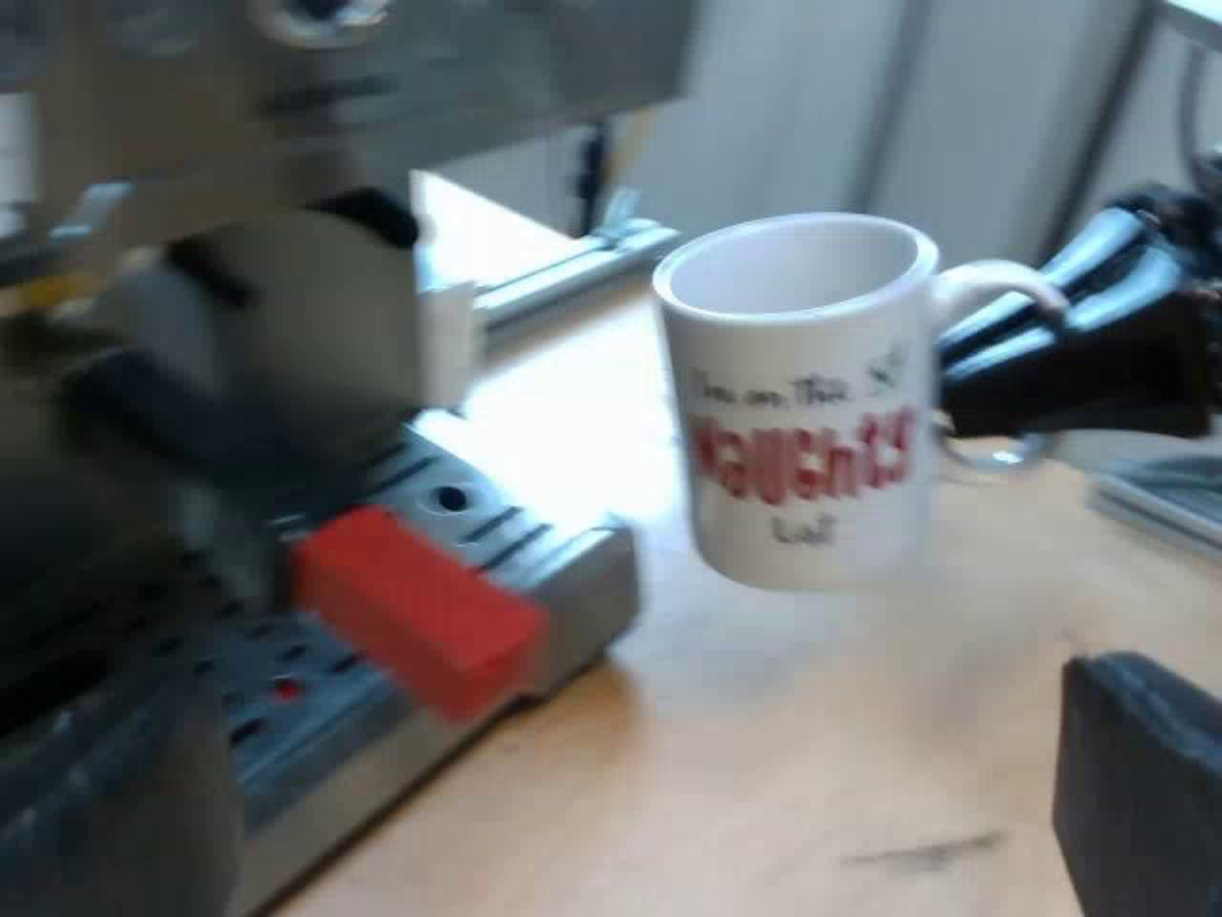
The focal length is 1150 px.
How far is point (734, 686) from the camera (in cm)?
48.0
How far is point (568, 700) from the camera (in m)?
0.46
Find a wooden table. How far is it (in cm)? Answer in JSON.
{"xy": [821, 746], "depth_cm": 45.9}
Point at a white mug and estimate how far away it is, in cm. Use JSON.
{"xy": [802, 400], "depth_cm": 32.4}
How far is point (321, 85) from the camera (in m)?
0.25
